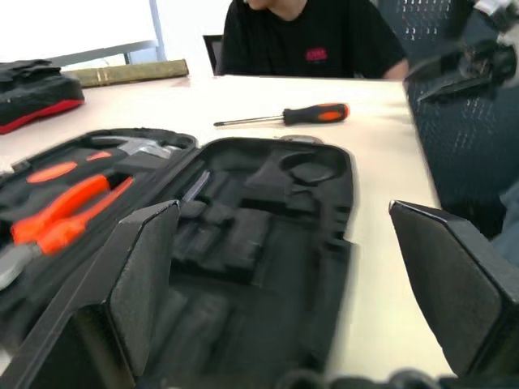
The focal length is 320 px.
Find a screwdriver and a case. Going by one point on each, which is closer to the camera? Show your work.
Screwdriver: at (321, 113), depth ≈ 42.7 cm
Case: at (213, 289), depth ≈ 17.8 cm
Comparison: 17.8 < 42.7
Closer to the camera: case
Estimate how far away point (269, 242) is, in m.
0.21
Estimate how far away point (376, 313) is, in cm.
16.4
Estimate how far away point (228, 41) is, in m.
0.88
